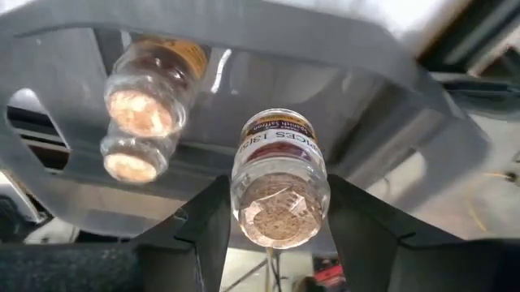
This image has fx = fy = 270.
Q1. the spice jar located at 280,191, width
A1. ~1.3 inches.

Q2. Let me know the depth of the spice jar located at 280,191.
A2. ~3.4 inches.

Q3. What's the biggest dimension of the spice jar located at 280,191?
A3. ~2.3 inches.

